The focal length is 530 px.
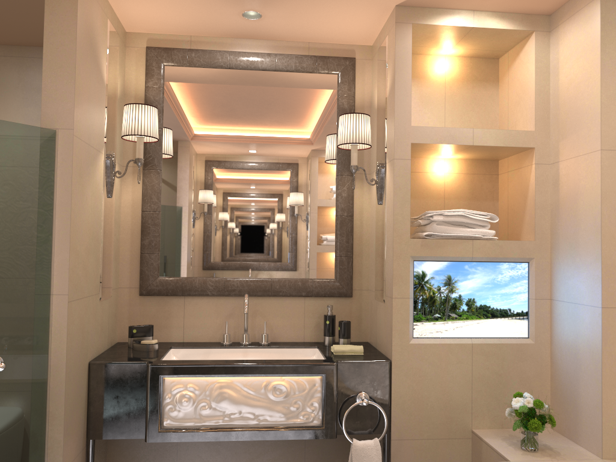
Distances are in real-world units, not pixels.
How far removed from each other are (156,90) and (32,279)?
2385 millimetres

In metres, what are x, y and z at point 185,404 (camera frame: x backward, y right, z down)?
(-2.30, -0.53, 0.75)

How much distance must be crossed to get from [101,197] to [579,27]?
7.40ft

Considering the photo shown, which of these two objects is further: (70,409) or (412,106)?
(412,106)

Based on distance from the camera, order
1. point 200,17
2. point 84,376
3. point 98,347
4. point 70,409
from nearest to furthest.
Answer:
point 70,409, point 84,376, point 98,347, point 200,17

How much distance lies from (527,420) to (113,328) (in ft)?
6.48

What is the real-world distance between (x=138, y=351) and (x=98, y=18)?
153 cm

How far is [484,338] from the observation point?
8.18 ft

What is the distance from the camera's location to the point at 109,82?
2.52 m

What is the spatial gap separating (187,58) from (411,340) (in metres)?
1.85

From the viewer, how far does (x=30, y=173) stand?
458 centimetres

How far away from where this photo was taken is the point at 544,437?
92.9 inches

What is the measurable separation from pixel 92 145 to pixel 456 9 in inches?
69.9

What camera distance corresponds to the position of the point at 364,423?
2400 millimetres

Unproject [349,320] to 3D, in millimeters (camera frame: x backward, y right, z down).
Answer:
(-2912, 228, 488)

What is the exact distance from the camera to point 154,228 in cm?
279

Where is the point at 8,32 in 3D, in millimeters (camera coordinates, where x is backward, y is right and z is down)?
(-2882, -1620, -1071)

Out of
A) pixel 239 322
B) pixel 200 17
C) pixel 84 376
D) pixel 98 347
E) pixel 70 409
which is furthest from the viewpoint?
pixel 239 322

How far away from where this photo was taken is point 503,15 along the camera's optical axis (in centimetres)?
254

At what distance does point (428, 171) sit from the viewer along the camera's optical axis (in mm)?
2864

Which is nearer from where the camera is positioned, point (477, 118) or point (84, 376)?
point (84, 376)

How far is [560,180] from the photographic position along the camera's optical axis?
8.03 ft

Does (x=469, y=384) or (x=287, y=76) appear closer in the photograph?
(x=469, y=384)
